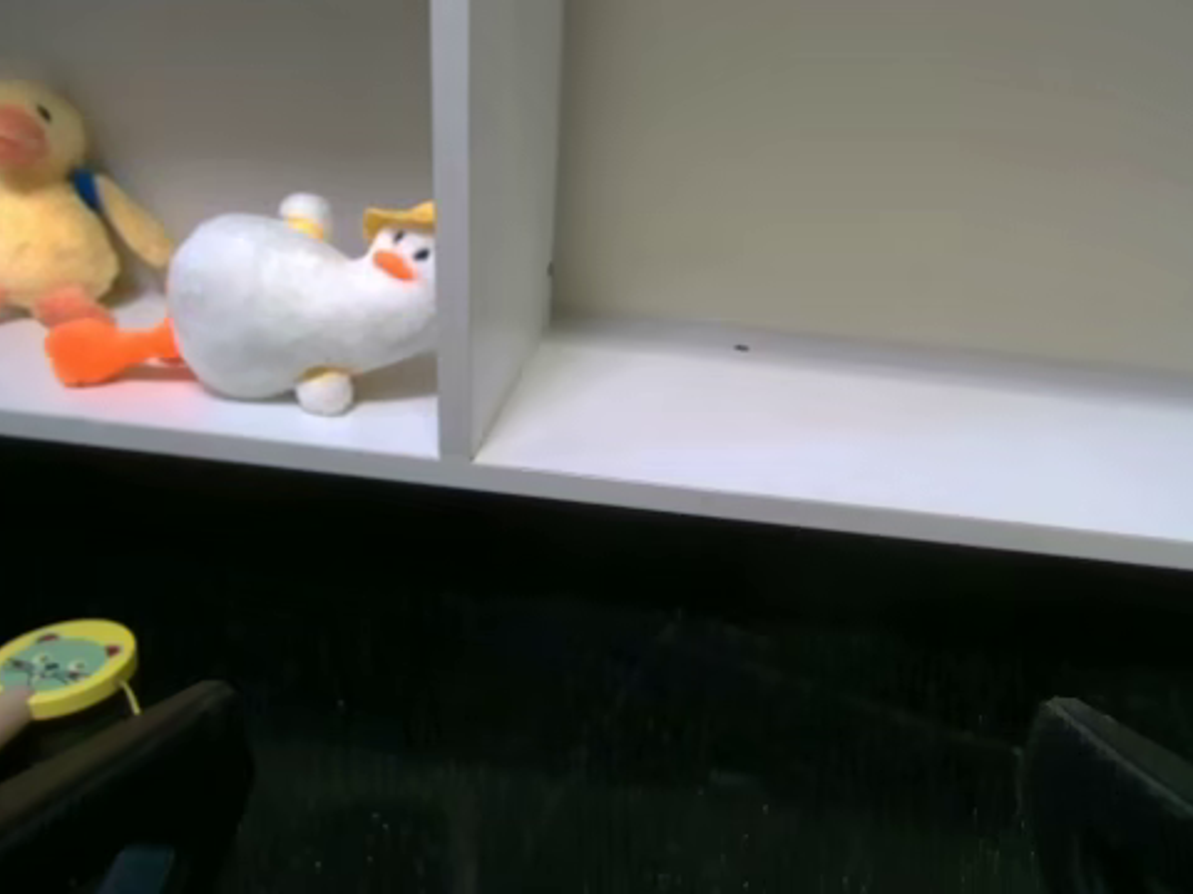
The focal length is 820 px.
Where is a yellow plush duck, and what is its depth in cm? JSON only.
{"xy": [31, 207], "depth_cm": 38.0}
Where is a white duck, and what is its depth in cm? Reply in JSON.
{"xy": [297, 314], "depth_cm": 30.8}
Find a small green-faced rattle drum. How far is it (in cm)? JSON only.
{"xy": [63, 666], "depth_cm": 29.7}
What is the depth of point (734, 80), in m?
0.427
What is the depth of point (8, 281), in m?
0.379
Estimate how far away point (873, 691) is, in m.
0.332
